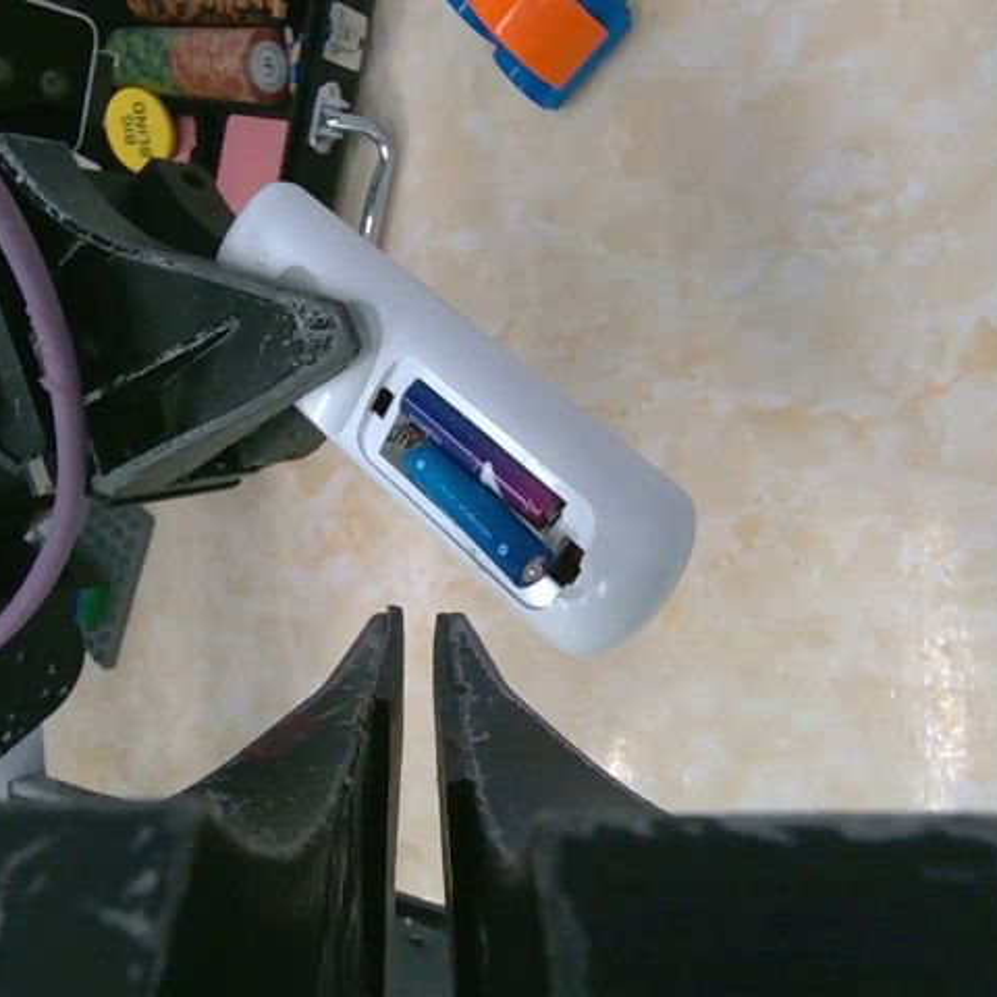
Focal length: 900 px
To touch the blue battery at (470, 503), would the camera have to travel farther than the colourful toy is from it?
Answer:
No
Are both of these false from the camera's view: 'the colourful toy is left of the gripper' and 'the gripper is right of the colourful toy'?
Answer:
Yes
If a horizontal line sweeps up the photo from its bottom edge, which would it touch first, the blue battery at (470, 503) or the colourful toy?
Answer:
The blue battery
